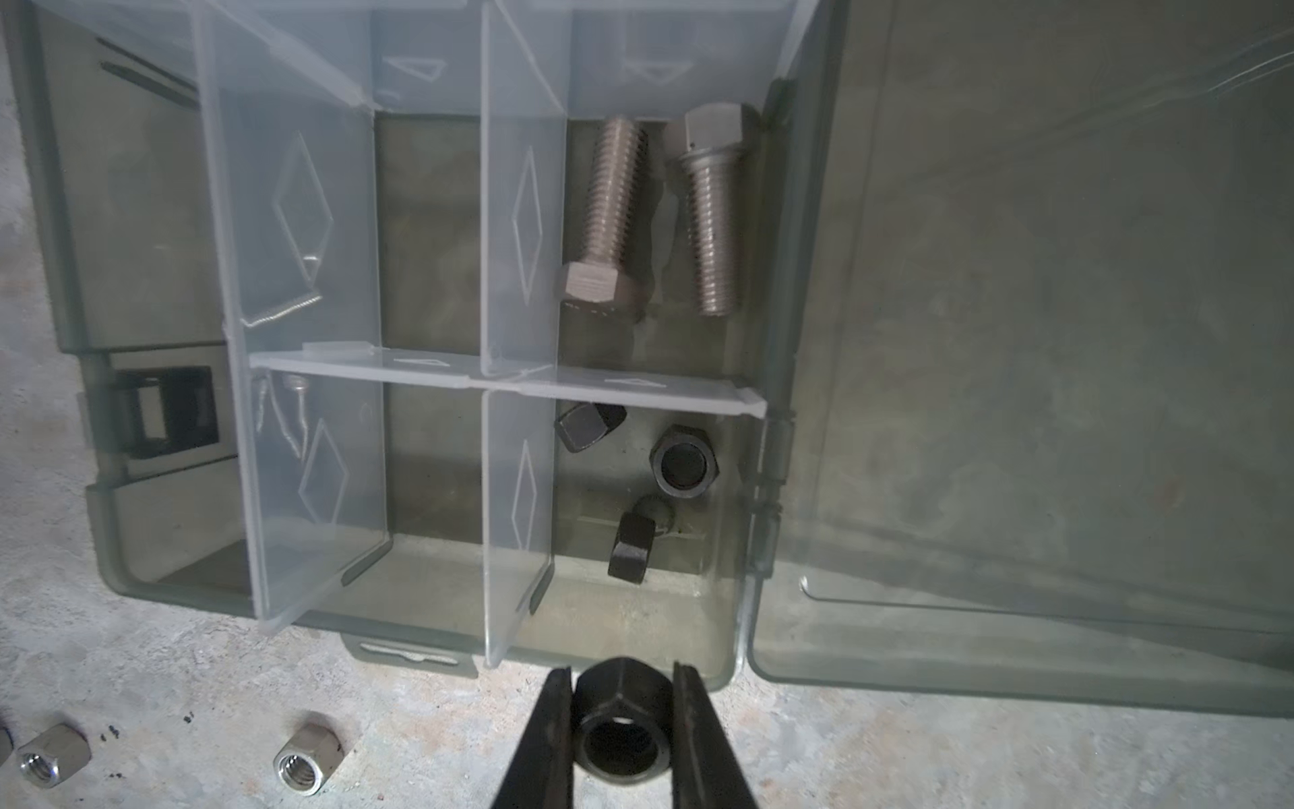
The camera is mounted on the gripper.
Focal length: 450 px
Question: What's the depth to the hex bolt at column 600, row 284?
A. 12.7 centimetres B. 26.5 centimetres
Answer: A

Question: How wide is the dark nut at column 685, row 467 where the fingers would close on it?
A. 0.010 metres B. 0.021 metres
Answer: B

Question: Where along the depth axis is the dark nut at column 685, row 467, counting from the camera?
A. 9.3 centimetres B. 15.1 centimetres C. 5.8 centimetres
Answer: B

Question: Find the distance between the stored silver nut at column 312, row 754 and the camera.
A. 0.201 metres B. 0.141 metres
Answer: A

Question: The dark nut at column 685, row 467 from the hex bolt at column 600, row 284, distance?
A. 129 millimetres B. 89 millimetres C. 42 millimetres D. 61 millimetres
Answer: D

